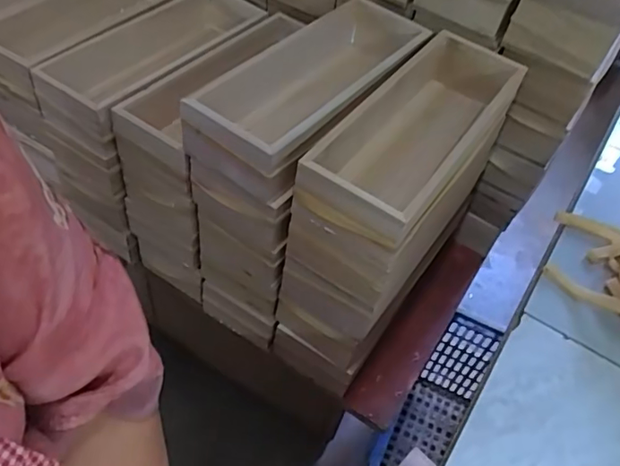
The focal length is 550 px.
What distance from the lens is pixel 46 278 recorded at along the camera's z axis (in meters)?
0.219

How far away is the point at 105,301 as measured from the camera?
270 millimetres

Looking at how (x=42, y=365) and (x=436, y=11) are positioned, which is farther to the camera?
(x=436, y=11)

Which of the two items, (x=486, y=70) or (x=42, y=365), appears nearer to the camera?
(x=42, y=365)

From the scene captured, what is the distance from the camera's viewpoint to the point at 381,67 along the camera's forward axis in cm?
54.5

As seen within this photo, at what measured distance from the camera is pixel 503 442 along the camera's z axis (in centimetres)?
39.0

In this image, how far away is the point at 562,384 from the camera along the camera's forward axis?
1.388ft

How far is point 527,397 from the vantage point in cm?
41.3

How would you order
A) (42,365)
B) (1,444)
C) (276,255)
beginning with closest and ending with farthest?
(1,444) → (42,365) → (276,255)

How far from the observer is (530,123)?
2.068 ft

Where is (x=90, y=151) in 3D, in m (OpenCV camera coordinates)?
(-0.238, -0.088, 0.591)

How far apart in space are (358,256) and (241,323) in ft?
0.813

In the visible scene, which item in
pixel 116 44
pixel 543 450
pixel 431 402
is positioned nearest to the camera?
pixel 543 450

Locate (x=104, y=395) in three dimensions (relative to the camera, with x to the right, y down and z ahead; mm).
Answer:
(-96, 76, 254)

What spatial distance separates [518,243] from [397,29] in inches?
37.94

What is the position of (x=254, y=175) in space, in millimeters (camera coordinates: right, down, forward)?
(-47, -50, 468)

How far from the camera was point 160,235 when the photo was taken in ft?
2.139

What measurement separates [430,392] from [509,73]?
746 millimetres

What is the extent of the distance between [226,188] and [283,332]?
20.4 cm

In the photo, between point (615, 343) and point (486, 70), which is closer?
point (615, 343)

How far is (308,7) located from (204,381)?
0.666 m

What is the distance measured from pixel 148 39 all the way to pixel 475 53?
1.494ft

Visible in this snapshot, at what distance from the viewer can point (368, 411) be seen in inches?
25.33
